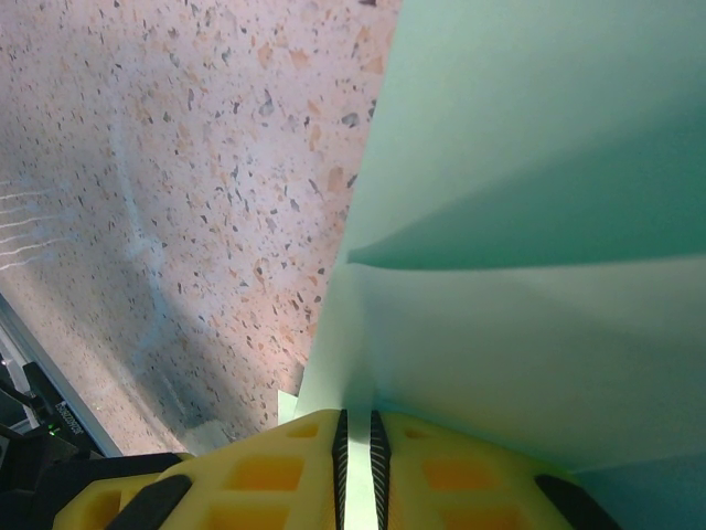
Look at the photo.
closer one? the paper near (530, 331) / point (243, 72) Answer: The paper near (530, 331)
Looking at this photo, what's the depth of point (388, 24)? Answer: Roughly 6.1 cm
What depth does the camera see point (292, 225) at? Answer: Roughly 9.0 cm
